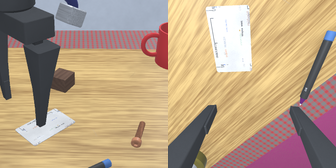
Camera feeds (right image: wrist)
Operator: Is the distance from the camera to the surface at <292, 100> greater than the distance to the marker near <317, 65>? True or false?
Robot: True.
Operator: Tell me how far into the scene the card near <230, 37> sits, measured from the camera.
Robot: That's 16.7 cm.
Operator: Which of the two, the surface at <298, 157> or the surface at <229, 48>, is further from the camera?
Robot: My answer is the surface at <298, 157>.
Operator: Which of the surface at <253, 74> and the surface at <230, 154> is at the greater distance from the camera?
Robot: It would be the surface at <230, 154>.
Operator: What depth does the camera see the surface at <291, 53> at?
Robot: It's roughly 17.6 cm from the lens.
